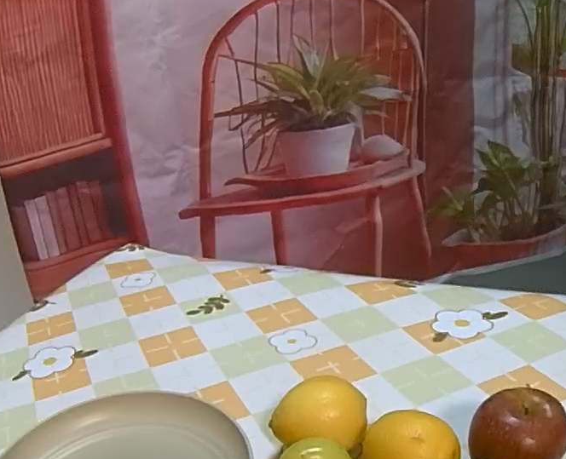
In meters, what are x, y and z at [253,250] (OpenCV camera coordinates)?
(-0.052, 0.037, 1.125)

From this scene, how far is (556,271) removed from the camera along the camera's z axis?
1369 mm

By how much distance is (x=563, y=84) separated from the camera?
4.001ft

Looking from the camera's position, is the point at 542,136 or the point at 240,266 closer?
the point at 240,266

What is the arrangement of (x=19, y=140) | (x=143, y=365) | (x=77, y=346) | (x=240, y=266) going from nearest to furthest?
(x=143, y=365) < (x=77, y=346) < (x=240, y=266) < (x=19, y=140)

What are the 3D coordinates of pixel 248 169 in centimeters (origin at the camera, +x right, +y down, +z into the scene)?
(-5.9, -10.2, 107.5)

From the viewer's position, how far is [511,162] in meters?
1.244

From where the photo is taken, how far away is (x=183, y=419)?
0.452 metres

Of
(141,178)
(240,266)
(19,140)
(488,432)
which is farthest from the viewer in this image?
(141,178)

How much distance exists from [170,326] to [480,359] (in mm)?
302

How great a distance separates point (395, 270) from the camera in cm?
123.2

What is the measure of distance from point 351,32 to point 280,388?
73.0 cm

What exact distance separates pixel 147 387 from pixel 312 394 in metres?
0.184

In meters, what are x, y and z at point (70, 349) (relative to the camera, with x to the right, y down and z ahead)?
(-0.213, 0.111, 0.600)

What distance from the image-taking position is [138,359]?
571 mm

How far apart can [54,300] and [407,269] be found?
2.418ft

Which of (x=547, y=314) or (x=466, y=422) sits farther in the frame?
(x=547, y=314)

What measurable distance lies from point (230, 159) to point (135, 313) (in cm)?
45.4

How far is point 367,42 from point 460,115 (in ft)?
0.802

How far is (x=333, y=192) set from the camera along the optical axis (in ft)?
3.735

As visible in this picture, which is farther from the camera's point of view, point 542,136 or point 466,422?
point 542,136

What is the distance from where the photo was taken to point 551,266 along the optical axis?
4.466 feet

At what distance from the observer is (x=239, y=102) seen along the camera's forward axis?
3.389 ft
